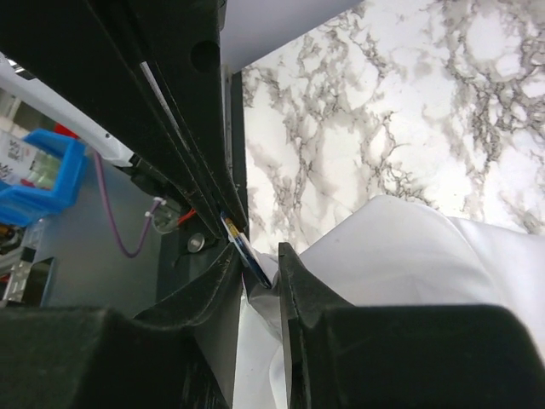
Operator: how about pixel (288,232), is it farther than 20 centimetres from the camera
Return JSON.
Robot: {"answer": true}
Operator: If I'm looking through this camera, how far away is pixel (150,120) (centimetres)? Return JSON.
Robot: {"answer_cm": 9.2}
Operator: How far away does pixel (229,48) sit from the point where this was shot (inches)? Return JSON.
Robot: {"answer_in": 25.3}
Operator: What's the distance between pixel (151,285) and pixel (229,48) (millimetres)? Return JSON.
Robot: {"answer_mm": 459}
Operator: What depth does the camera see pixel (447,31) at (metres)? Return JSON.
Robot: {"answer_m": 0.433}
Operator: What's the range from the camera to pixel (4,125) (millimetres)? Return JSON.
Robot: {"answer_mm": 742}
